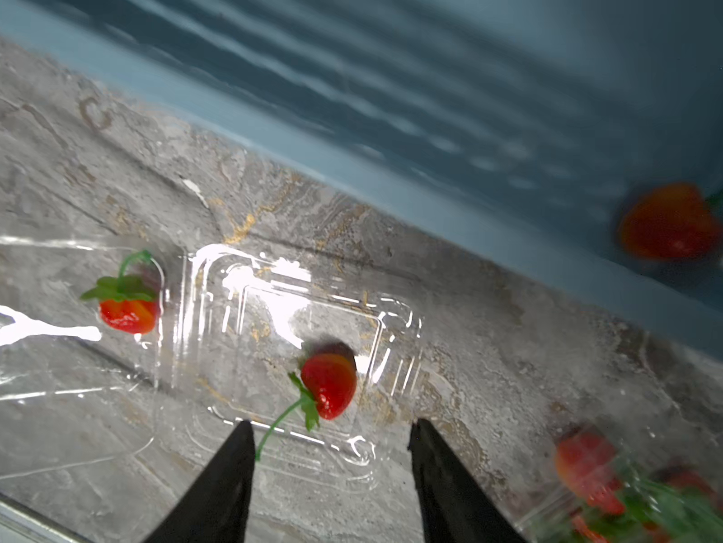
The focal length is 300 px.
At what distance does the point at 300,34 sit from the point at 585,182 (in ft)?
0.399

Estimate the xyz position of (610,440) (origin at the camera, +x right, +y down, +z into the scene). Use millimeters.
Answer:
(119, 76, 158)

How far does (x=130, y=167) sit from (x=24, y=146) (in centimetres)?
5.0

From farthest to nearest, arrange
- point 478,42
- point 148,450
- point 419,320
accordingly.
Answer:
1. point 148,450
2. point 419,320
3. point 478,42

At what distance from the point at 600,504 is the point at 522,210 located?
0.454 ft

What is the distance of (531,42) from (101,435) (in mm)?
273

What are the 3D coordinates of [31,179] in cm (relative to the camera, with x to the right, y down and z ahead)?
(-15.2, -3.9, 12.7)

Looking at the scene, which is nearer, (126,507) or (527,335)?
(527,335)

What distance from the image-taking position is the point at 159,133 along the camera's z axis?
0.398 feet

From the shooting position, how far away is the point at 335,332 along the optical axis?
5.68 inches

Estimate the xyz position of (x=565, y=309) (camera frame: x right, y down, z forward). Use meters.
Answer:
(0.088, 0.015, 0.140)

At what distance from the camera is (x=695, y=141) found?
120 millimetres

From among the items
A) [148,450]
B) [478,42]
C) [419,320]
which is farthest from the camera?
[148,450]

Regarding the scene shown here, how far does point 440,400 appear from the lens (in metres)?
0.153

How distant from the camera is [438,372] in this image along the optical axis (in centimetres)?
14.9

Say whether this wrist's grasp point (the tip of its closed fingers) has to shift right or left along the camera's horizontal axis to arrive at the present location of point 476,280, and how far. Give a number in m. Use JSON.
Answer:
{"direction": "right", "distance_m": 0.056}

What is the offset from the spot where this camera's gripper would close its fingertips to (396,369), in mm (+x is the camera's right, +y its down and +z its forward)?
(23, -5, 54)

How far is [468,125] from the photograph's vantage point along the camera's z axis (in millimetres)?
120

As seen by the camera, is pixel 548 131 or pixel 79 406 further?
pixel 79 406

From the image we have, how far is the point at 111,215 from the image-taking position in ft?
0.428

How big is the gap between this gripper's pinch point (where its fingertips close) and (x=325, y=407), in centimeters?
3.9

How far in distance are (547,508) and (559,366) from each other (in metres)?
0.080

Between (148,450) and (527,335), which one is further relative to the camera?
(148,450)

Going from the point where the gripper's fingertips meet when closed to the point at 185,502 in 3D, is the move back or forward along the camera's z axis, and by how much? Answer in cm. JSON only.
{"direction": "back", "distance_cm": 3.9}

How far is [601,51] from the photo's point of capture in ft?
0.369

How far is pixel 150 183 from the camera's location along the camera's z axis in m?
0.127

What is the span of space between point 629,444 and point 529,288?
3.65 inches
